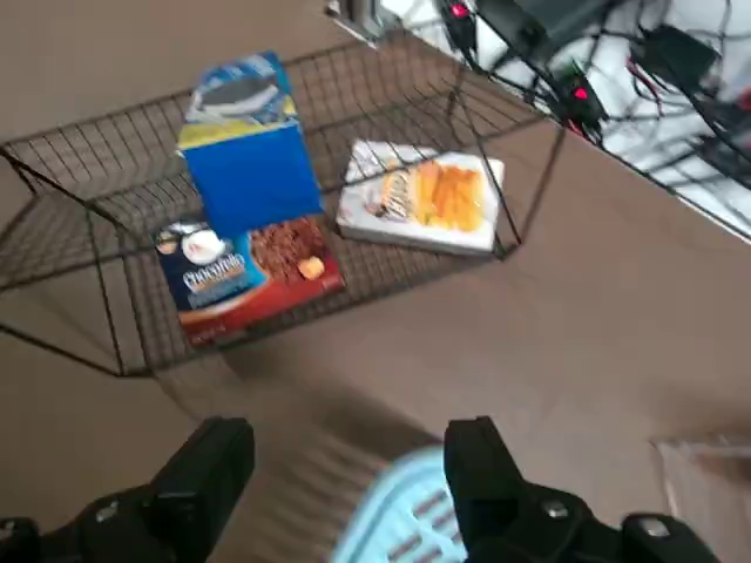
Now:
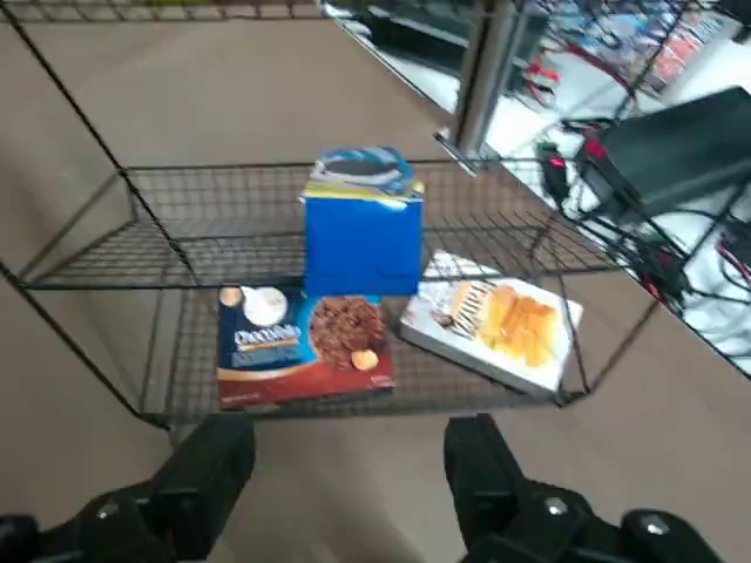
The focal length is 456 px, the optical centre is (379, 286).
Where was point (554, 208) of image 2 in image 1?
[463, 63]
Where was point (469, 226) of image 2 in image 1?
[383, 108]
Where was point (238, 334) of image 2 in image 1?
[186, 277]
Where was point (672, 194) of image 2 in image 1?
[578, 17]
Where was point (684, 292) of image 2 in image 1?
[601, 121]
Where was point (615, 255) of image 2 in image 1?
[532, 100]
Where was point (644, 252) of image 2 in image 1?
[558, 90]
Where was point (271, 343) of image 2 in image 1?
[220, 276]
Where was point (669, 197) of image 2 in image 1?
[575, 22]
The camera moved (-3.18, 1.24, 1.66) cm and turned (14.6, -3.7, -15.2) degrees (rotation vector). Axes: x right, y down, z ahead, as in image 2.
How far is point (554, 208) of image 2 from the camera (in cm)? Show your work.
Same point in image 1: (463, 63)
Lens distortion: small
Corrected for the turn = (463, 63) rotated by (-14.6, 3.7, 15.2) degrees = (524, 221)
Parallax in x = 524 - 554 = -30 px
Pixels from centre = 524 - 379 = 145 px
Depth = (focal length * move right - pixels from centre * move ahead) / parallax = (456 * (-3.18) - 145 * 1.66) / (-30) = (-1450.08 - 240.7) / (-30) = -1690.78 / (-30) = 56.4 cm
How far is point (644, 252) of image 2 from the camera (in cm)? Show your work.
Same point in image 1: (558, 90)
Lens distortion: small
Corrected for the turn = (558, 90) rotated by (-14.6, 3.7, 15.2) degrees = (610, 266)
Parallax in x = 610 - 644 = -34 px
Pixels from centre = 610 - 379 = 231 px
Depth = (focal length * move right - pixels from centre * move ahead) / parallax = (456 * (-3.18) - 231 * 1.66) / (-34) = (-1450.08 - 383.46) / (-34) = -1833.54 / (-34) = 53.9 cm
